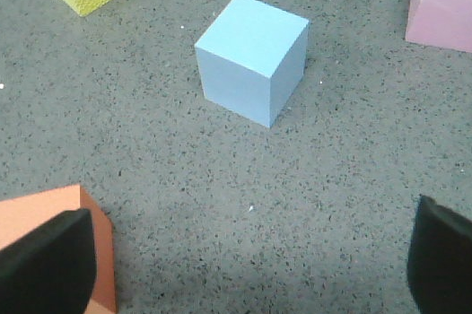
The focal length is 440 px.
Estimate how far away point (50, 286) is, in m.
0.080
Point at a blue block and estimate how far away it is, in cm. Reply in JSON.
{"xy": [251, 52], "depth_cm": 29.6}
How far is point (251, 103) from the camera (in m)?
0.321
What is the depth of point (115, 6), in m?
0.410
